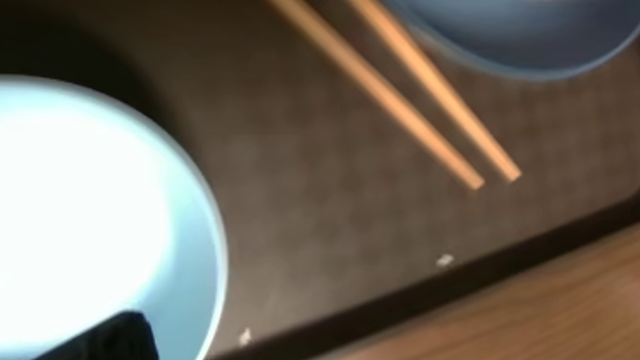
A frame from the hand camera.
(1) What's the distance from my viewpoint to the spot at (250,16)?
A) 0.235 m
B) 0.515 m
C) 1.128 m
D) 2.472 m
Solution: A
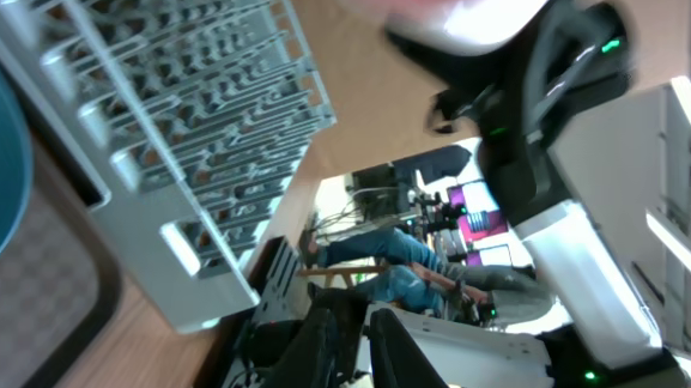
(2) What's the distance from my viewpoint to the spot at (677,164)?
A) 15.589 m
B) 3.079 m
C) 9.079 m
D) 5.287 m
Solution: B
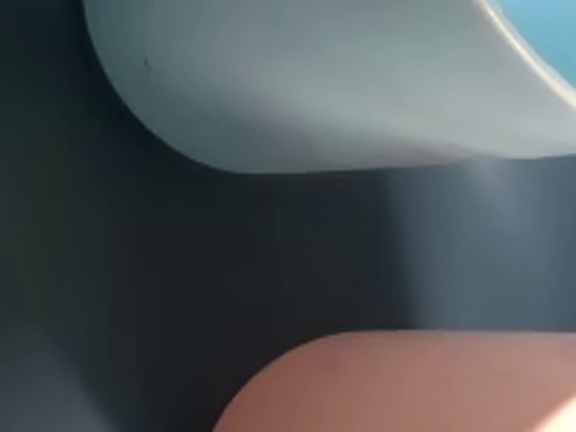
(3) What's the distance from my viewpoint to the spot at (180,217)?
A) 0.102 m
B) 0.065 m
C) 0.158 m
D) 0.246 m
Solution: C
